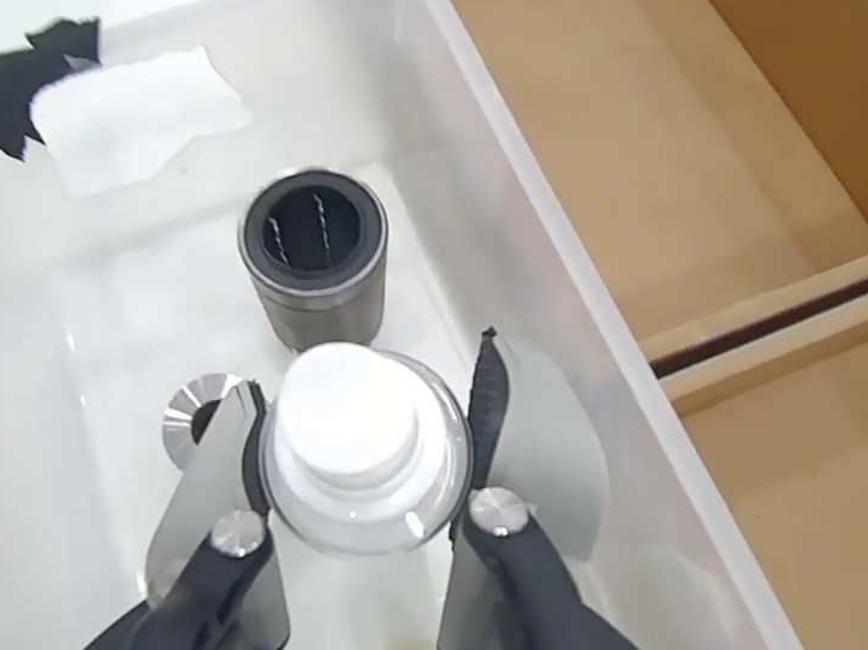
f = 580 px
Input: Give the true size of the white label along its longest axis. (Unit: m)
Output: 0.074
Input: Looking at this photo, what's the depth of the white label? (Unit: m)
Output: 0.221
